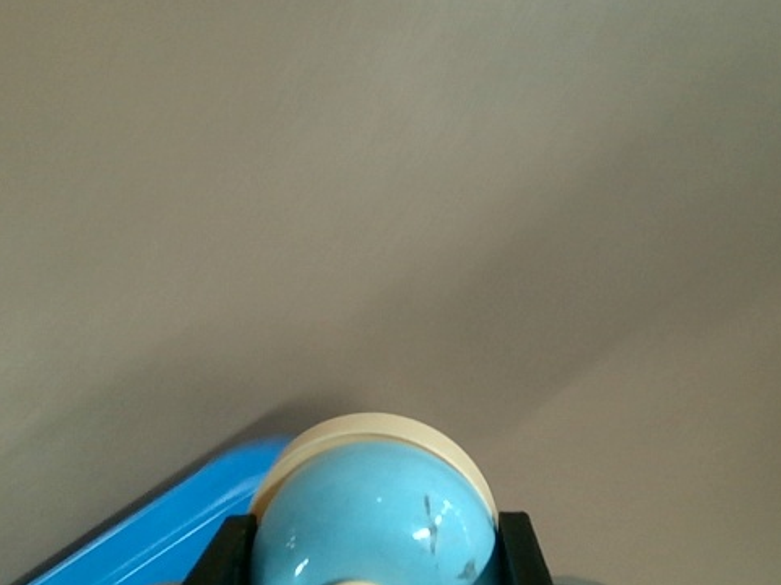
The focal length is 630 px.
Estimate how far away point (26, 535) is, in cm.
24.1
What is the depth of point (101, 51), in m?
0.228
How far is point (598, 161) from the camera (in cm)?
26.6
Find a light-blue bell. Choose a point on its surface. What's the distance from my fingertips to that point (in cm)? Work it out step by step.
Where the fingertips would meet: pixel (376, 540), depth ≈ 16.4 cm
Light-blue bell: pixel (375, 543), depth ≈ 12.6 cm
Forward = object depth - fingertip depth = 12.6 - 16.4 = -3.8 cm
Right of the fingertips ≈ 0.2 cm
Down from the fingertips ≈ -1.3 cm
Total distance = √(forward² + right² + down²) = √((-3.8)² + 0.2² + (-1.3)²) = 4.0 cm
